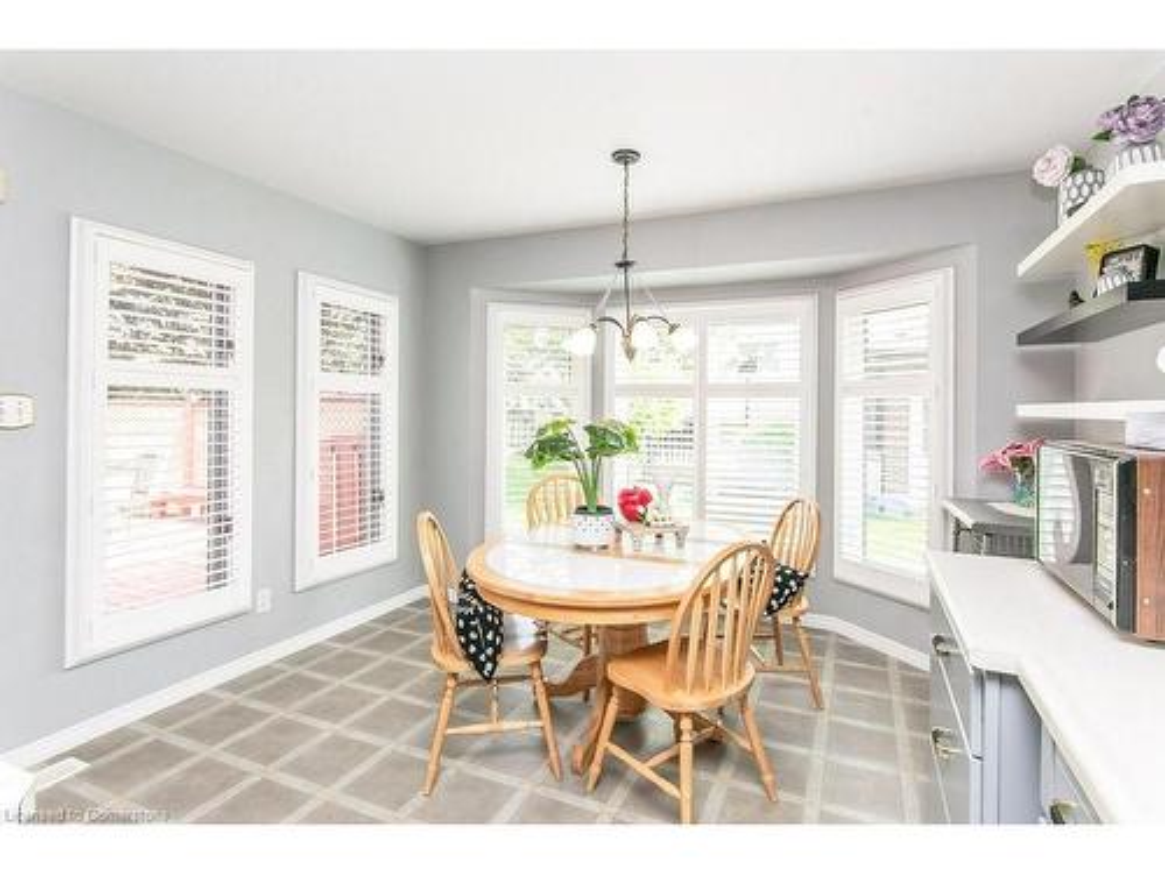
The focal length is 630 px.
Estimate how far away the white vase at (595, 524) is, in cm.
266.8
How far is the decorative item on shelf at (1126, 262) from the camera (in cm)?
187.0
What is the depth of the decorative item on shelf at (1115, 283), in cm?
193.8
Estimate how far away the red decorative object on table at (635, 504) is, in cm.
282.9
